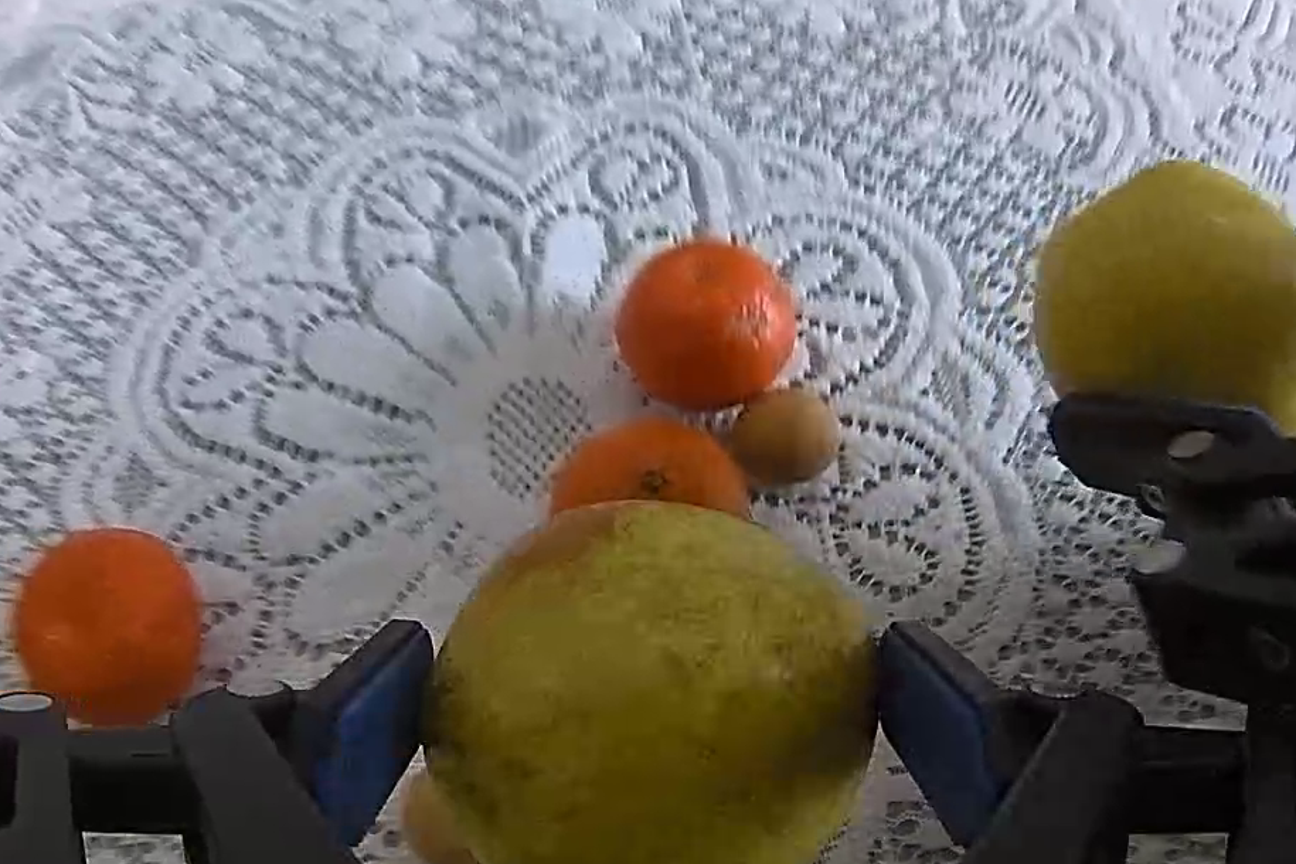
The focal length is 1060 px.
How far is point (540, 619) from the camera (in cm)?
12.6
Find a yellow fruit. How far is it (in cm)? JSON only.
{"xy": [646, 720], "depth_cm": 11.8}
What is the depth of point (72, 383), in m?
0.28
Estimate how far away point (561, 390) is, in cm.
27.7
